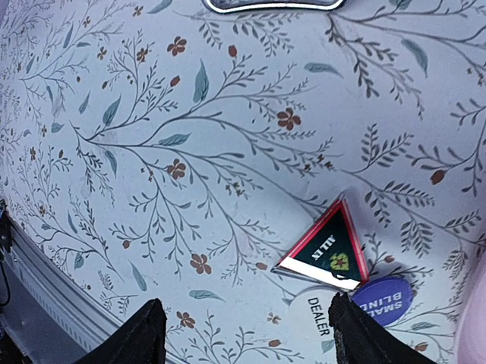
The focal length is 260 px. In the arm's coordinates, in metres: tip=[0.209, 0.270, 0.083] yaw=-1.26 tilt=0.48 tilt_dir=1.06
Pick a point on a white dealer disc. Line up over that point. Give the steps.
White dealer disc: at (319, 311)
Going straight down, the gripper lands at: (285, 250)
Gap right in the image ~ 0.026 m
Gap up in the image ~ -0.045 m
Image right, in the arm's axes = (cos(yaw), sin(yaw)) = (cos(-1.26), sin(-1.26)) = (0.306, -0.952)
Image up, in the arm's axes = (-sin(yaw), cos(yaw)) = (0.952, 0.306)
Move = gap right * image right + gap up * image up = 0.026 * (0.306, -0.952) + (-0.045) * (0.952, 0.306) = (-0.035, -0.039) m
New position = tip + move = (0.209, 0.270) + (-0.035, -0.039) = (0.174, 0.231) m
Length of the move = sqrt((-0.035)**2 + (-0.039)**2) = 0.052 m
Already lined up (within 0.02 m)? 0.052 >= 0.02, so no
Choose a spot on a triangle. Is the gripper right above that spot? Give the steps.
Triangle: at (326, 248)
Going straight down, the gripper lands at: (285, 250)
Gap right in the image ~ 0.027 m
Gap up in the image ~ 0.004 m
Image right, in the arm's axes = (cos(yaw), sin(yaw)) = (cos(-1.26), sin(-1.26)) = (0.306, -0.952)
Image up, in the arm's axes = (-sin(yaw), cos(yaw)) = (0.952, 0.306)
Move = gap right * image right + gap up * image up = 0.027 * (0.306, -0.952) + 0.004 * (0.952, 0.306) = (0.012, -0.024) m
New position = tip + move = (0.209, 0.270) + (0.012, -0.024) = (0.221, 0.246) m
Length of the move = sqrt(0.012**2 + (-0.024)**2) = 0.027 m
Lined up (within 0.02 m)? 0.027 >= 0.02, so no
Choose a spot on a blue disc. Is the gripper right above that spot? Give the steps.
Blue disc: at (383, 300)
Going straight down, the gripper lands at: (285, 250)
Gap right in the image ~ 0.067 m
Gap up in the image ~ -0.029 m
Image right, in the arm's axes = (cos(yaw), sin(yaw)) = (cos(-1.26), sin(-1.26)) = (0.306, -0.952)
Image up, in the arm's axes = (-sin(yaw), cos(yaw)) = (0.952, 0.306)
Move = gap right * image right + gap up * image up = 0.067 * (0.306, -0.952) + (-0.029) * (0.952, 0.306) = (-0.007, -0.073) m
New position = tip + move = (0.209, 0.270) + (-0.007, -0.073) = (0.202, 0.197) m
Length of the move = sqrt((-0.007)**2 + (-0.073)**2) = 0.073 m
Lined up (within 0.02 m)? 0.073 >= 0.02, so no
